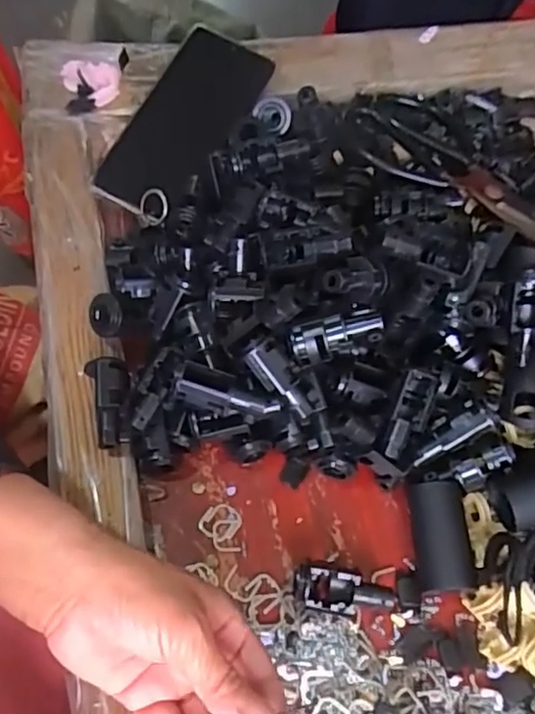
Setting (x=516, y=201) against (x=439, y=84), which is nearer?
(x=516, y=201)

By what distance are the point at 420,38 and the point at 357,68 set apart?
0.215 ft

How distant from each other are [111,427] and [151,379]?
37 millimetres

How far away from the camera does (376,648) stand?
348 millimetres

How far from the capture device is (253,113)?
1.489ft

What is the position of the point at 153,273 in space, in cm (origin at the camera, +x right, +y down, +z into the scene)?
(-7.7, -5.4, 40.9)

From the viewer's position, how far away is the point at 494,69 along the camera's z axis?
53.8 centimetres

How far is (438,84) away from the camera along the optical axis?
53.4 centimetres

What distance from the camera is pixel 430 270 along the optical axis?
1.161 feet

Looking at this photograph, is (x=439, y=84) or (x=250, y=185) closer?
(x=250, y=185)

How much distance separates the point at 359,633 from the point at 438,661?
0.044 metres

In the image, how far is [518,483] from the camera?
36.1 cm

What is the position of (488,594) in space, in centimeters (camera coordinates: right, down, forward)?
(12.4, 13.7, 36.5)

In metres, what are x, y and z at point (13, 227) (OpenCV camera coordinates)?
(-0.458, -0.229, 1.082)

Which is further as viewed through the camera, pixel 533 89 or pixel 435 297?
pixel 533 89

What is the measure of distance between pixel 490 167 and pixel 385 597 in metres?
0.325

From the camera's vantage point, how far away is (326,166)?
458 mm

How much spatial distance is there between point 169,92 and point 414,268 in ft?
0.780

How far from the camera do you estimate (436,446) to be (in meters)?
0.379

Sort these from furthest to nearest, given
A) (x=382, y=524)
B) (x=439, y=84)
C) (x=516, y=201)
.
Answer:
1. (x=439, y=84)
2. (x=516, y=201)
3. (x=382, y=524)

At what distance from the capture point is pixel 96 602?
0.250m

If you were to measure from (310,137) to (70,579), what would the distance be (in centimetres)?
33.0

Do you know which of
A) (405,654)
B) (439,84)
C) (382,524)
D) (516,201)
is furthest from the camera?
(439,84)
